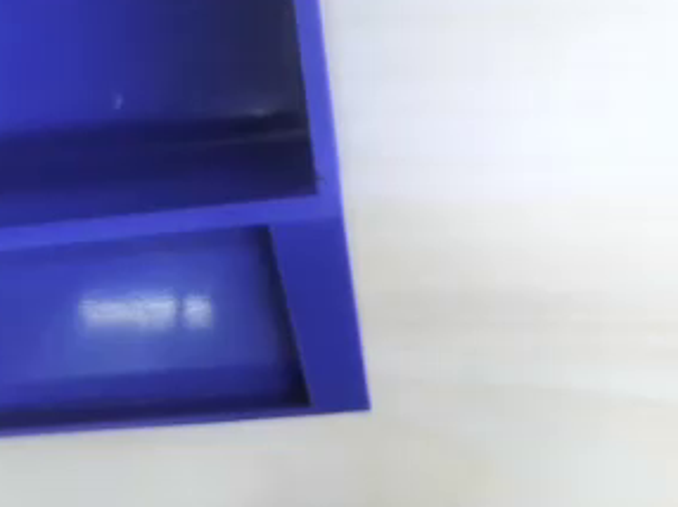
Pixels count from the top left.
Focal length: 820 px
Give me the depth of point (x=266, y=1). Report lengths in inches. 4.6in
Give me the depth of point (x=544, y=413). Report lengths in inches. 5.1in
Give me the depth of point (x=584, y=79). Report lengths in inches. 4.9in
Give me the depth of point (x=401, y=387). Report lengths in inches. 5.1in
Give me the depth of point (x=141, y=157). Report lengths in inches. 4.7in
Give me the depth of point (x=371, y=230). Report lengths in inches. 5.0in
